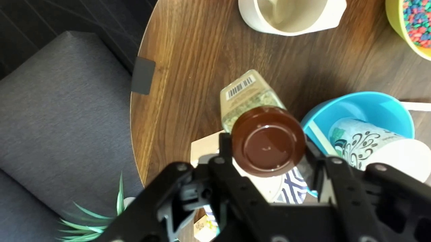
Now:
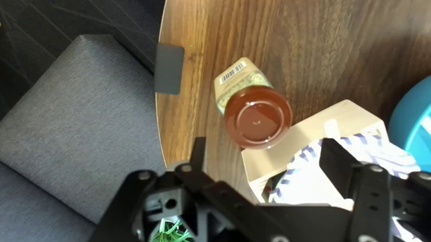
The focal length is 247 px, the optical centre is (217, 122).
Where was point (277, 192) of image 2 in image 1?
hidden
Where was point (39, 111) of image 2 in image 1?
[16, 97]
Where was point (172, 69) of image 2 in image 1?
[145, 76]
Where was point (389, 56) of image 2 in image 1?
[296, 86]
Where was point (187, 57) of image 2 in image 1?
[157, 69]
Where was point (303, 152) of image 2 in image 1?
hidden
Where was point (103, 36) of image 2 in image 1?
[88, 35]
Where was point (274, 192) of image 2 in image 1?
hidden
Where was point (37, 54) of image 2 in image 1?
[18, 42]
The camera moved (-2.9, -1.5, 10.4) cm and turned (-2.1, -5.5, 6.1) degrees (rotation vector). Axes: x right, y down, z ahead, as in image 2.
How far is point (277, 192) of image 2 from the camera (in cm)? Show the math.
In image 1: hidden, so can't triangulate
Depth by eye: about 21.9 cm
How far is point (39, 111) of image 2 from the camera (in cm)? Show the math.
In image 1: (16, 97)
Lens distortion: small
Without the rotation = (16, 97) rotated by (2.1, 5.5, -6.1) degrees = (50, 109)
Shift in x = 50 - 39 = 11 px
Pixels from centre = 50 - 217 = -167 px
Depth = (focal length * move right - pixels from centre * move ahead) / shift = (247 * (-2.9) - (-167) * 10.4) / 11 = (-716.3 - (-1736.8)) / 11 = 1020.5 / 11 = 92.8 cm
